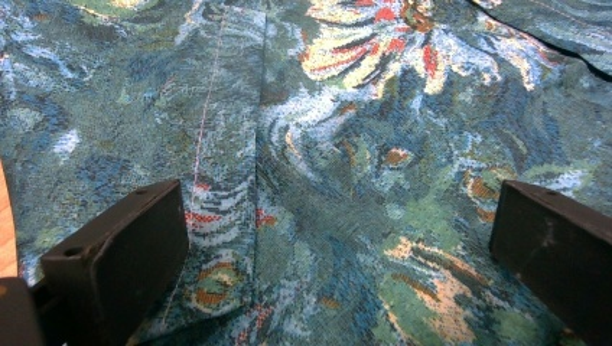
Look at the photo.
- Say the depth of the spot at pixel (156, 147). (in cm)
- 14.1 cm.
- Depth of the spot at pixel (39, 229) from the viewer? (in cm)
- Somewhere near 12.3 cm.
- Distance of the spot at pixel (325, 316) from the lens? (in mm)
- The depth is 107 mm.
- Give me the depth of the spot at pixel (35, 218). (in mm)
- About 126 mm.
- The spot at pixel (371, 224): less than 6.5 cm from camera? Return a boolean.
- False
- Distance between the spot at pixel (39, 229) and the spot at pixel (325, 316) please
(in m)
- I get 0.117 m.
